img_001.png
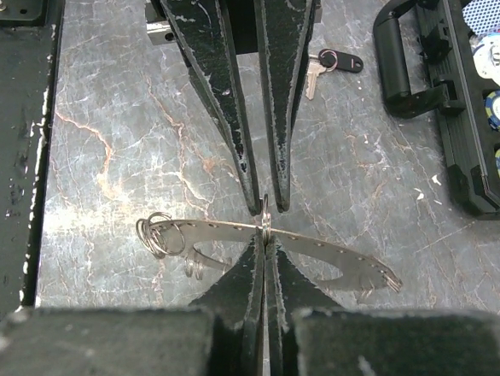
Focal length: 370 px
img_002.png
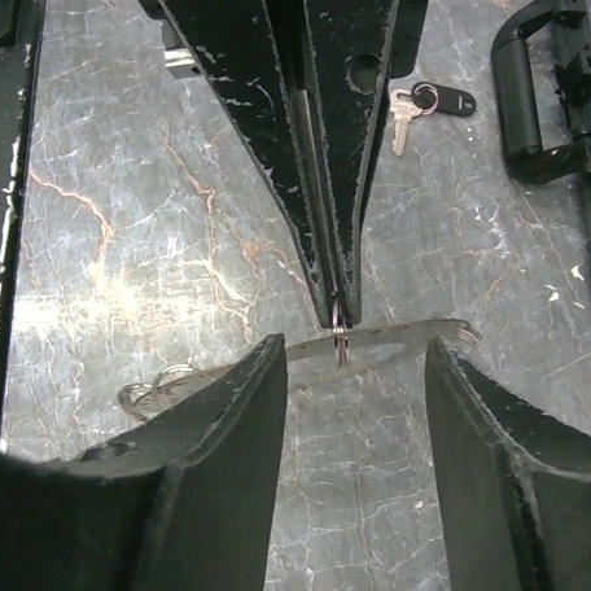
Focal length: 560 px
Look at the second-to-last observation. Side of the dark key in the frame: right.
